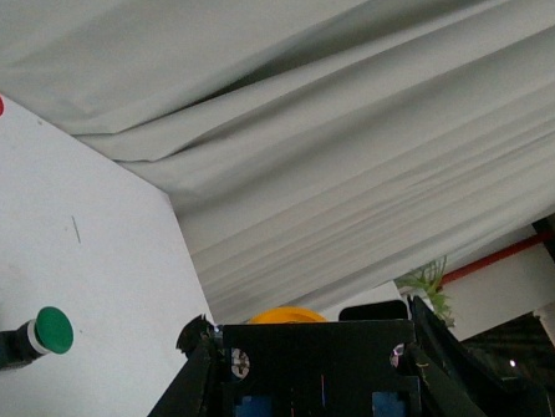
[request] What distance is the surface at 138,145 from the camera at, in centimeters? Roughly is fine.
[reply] Somewhere near 75 centimeters.
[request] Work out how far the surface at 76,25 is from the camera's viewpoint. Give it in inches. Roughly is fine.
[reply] 20 inches, roughly.
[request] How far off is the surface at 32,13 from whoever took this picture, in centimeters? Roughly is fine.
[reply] The depth is 47 centimeters.
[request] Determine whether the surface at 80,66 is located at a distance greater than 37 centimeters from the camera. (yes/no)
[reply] yes
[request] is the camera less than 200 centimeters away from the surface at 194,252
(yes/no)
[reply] yes
